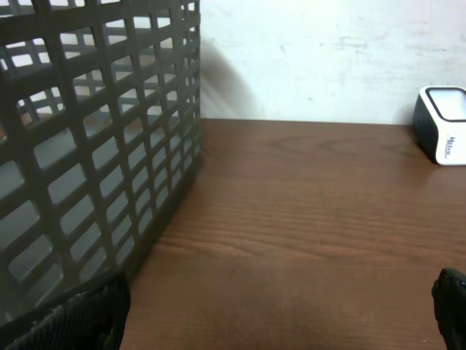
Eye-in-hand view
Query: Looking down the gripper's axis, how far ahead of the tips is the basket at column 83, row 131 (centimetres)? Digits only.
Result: 10.9
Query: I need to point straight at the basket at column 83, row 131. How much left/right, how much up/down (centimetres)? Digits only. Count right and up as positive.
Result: [-11.6, +1.3]
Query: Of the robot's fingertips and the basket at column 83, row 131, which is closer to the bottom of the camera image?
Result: the robot's fingertips
